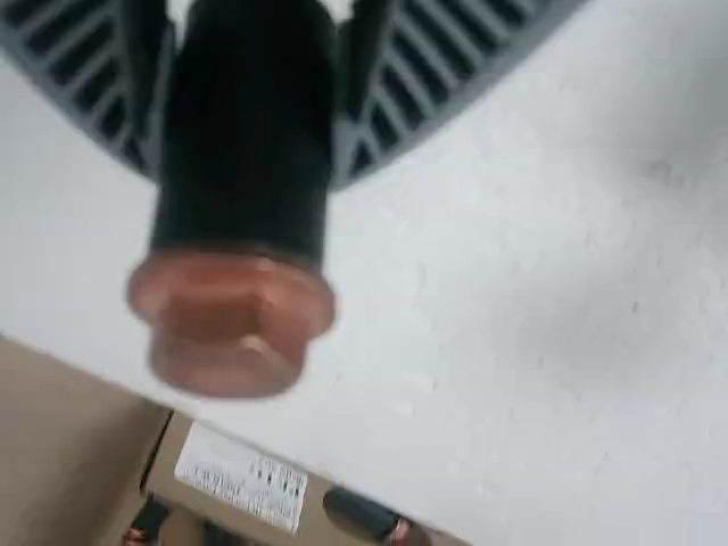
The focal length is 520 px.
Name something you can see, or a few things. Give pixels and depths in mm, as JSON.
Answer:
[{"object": "sleeve", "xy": [243, 124], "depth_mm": 106}]

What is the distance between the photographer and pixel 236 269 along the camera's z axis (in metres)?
0.094

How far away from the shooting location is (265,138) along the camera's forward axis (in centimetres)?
10.6

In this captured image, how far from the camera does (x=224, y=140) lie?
0.344 ft
